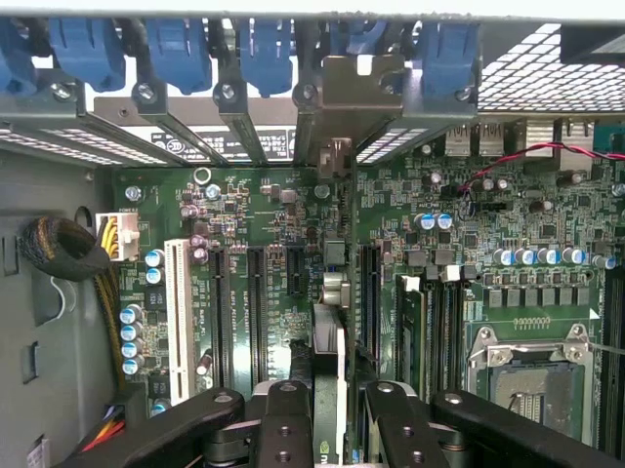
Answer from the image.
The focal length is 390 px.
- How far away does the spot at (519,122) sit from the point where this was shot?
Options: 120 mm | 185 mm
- 185 mm
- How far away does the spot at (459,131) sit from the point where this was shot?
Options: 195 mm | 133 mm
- 195 mm
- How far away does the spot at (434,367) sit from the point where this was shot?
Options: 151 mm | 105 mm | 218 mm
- 218 mm
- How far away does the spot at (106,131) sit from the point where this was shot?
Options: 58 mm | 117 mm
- 117 mm
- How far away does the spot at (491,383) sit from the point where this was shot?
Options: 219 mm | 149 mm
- 219 mm
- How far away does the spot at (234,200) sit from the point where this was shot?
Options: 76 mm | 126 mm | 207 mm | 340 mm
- 207 mm
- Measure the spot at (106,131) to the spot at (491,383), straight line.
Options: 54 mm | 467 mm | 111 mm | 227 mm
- 227 mm
